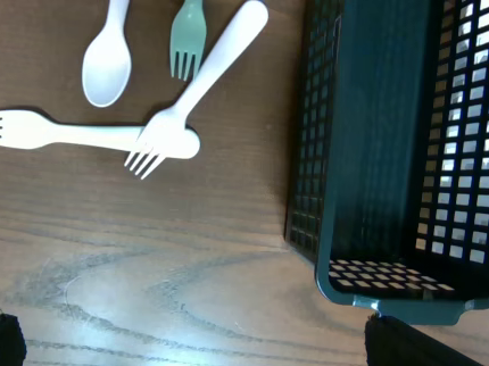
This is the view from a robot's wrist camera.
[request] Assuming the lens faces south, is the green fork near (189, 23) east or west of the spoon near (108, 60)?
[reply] West.
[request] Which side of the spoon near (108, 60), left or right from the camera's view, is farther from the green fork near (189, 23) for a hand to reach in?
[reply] Left.
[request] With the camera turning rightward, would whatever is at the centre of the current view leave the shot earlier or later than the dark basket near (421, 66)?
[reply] Earlier.
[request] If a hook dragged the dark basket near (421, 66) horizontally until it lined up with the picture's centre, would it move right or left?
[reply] Left.
